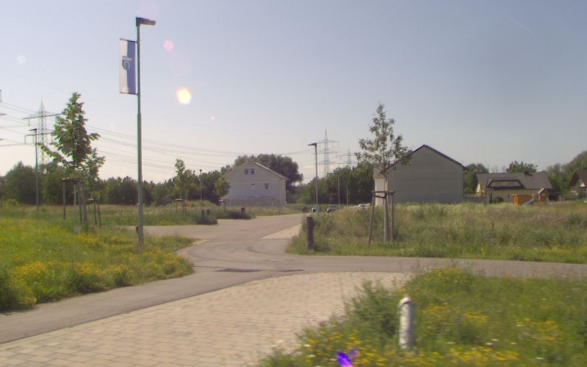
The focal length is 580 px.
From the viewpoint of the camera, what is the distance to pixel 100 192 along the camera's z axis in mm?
28964

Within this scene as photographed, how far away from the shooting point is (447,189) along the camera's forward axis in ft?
262

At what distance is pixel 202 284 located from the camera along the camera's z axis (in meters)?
10.6

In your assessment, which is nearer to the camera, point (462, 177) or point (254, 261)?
point (254, 261)

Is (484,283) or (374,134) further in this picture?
(374,134)

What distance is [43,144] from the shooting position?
18359 millimetres

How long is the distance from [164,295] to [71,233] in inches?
364

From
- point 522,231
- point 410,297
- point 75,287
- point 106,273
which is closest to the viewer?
point 410,297

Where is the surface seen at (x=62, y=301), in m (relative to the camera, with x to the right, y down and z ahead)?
(-3.53, 1.74, 8.62)

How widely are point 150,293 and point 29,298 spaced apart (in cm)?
201

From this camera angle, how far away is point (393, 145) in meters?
18.5

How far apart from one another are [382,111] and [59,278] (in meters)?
12.0

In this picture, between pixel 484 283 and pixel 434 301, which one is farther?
pixel 484 283

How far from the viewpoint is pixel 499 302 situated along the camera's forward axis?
826 cm

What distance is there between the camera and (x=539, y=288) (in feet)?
30.6

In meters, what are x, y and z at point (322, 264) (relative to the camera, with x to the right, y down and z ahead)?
(0.68, 1.89, 14.07)

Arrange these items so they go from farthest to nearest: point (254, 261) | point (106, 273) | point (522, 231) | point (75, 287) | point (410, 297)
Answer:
point (522, 231) → point (254, 261) → point (106, 273) → point (75, 287) → point (410, 297)

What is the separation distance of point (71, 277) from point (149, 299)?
174 centimetres

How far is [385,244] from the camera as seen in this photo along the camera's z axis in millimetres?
18203

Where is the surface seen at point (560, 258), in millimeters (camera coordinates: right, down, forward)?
(6505, 1762, 14567)

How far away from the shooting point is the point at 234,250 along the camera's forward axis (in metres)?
19.8

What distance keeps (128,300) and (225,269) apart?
5.09 meters

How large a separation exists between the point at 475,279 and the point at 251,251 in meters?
10.2
